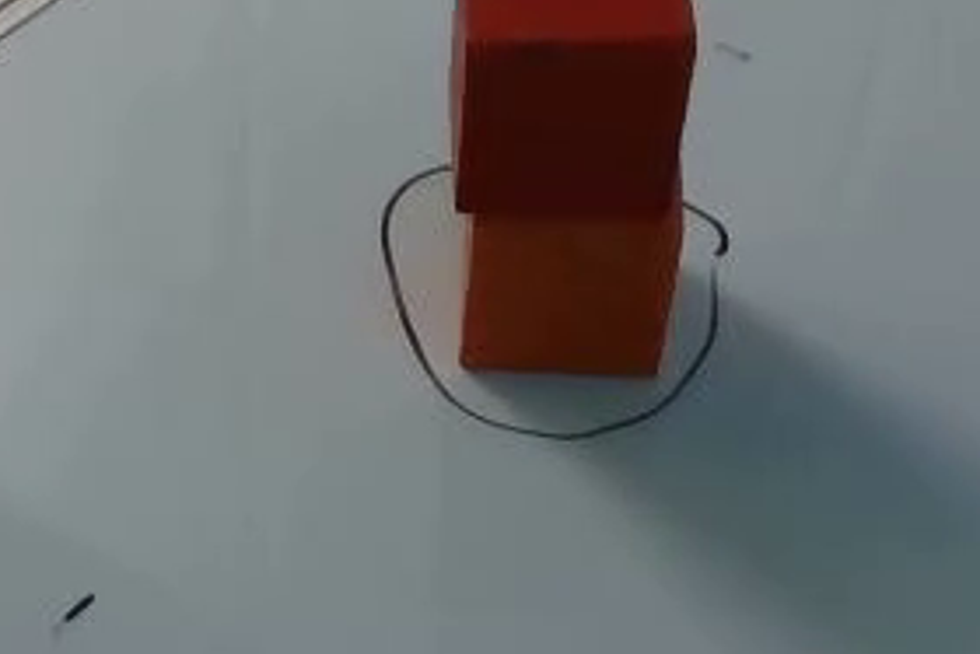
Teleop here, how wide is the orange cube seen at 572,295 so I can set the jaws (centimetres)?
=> Roughly 4.7 centimetres.
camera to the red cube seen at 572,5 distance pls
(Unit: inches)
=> Roughly 18.3 inches.
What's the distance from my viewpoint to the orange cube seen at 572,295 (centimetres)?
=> Roughly 50.6 centimetres.
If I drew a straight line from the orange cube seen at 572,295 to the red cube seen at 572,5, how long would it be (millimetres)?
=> Roughly 72 millimetres.
